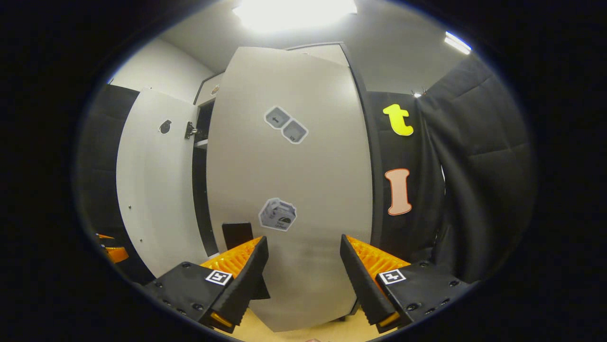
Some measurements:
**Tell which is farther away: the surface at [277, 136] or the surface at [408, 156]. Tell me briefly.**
It would be the surface at [408, 156].

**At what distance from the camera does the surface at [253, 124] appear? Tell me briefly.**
The camera is 0.194 m from the surface at [253, 124].

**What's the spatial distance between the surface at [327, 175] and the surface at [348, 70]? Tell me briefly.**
Approximately 0.223 m.

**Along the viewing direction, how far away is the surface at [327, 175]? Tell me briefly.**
Close to 0.193 m.

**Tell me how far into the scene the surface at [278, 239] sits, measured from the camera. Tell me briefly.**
Depth: 0.183 m.

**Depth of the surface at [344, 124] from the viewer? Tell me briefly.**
0.197 m.

